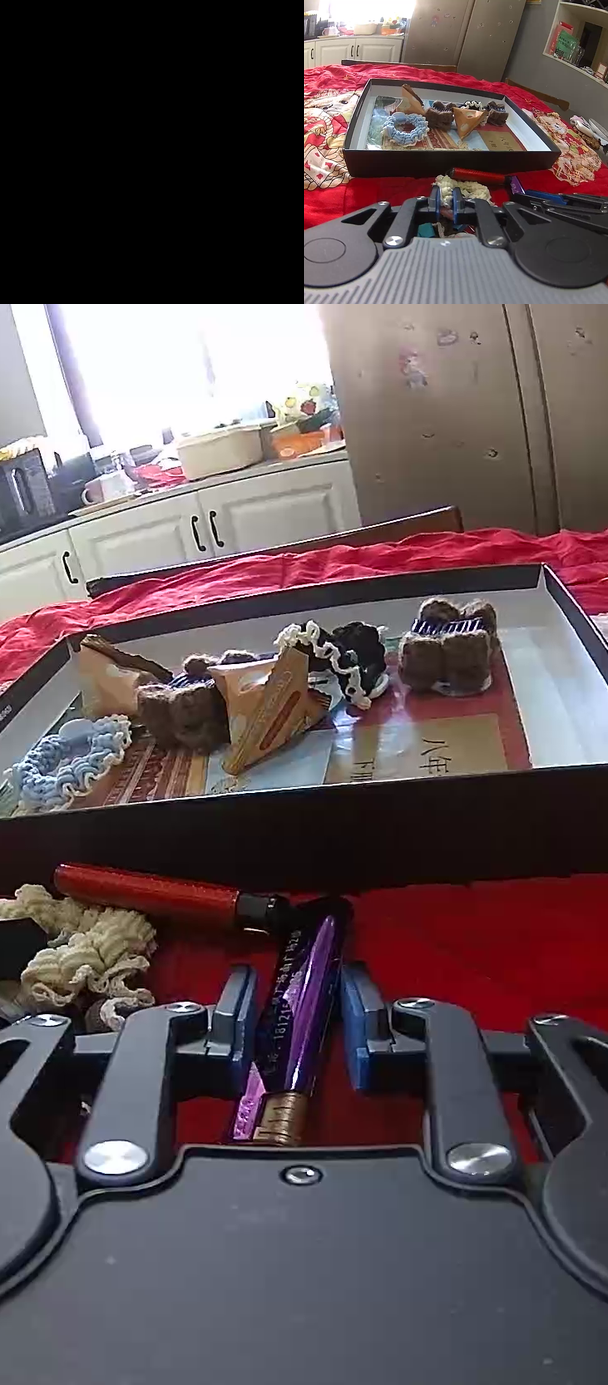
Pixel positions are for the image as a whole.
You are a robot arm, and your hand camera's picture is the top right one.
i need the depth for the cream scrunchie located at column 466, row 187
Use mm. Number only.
177

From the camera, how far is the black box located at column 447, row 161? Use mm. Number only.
192

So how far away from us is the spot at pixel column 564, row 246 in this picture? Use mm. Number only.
50

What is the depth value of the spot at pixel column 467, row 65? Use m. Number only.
1.34

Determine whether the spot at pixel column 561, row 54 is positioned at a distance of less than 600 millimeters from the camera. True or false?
false

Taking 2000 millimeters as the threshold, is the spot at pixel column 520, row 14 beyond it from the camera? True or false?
false

